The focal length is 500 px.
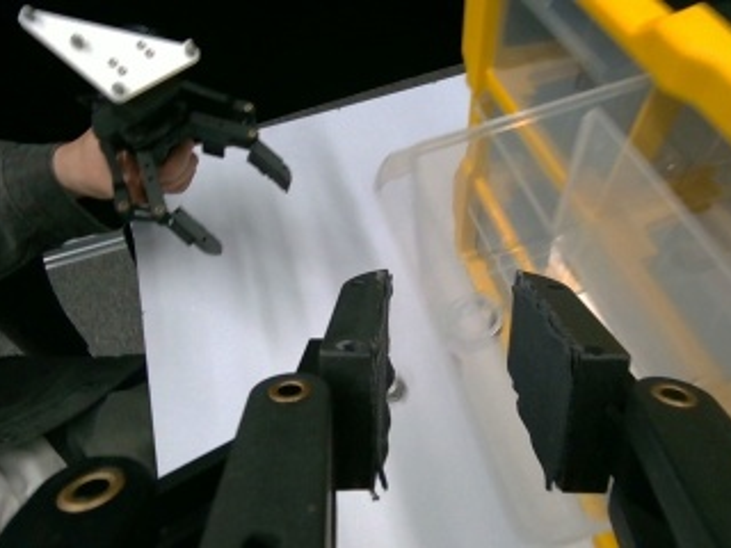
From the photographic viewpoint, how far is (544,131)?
172 mm

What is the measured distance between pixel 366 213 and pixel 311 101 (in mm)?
904

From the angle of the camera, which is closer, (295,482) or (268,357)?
(295,482)

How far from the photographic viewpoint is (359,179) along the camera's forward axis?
54.4 centimetres

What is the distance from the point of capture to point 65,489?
0.057m

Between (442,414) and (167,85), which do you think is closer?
(167,85)

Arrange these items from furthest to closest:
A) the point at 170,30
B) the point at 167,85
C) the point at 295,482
the point at 170,30 → the point at 167,85 → the point at 295,482

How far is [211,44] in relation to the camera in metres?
1.103

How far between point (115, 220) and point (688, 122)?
0.459 meters

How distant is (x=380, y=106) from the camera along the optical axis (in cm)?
60.1

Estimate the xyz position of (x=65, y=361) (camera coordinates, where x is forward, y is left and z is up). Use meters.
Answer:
(0.579, 0.334, -0.099)

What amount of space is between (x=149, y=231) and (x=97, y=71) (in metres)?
0.239

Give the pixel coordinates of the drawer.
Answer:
(604, 227)

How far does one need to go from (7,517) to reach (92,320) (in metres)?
0.843

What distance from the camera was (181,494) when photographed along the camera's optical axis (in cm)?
6.4

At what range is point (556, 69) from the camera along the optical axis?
228 mm

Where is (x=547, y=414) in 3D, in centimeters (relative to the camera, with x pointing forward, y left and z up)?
(8.1, -3.0, -2.4)

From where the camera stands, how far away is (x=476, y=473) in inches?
14.75
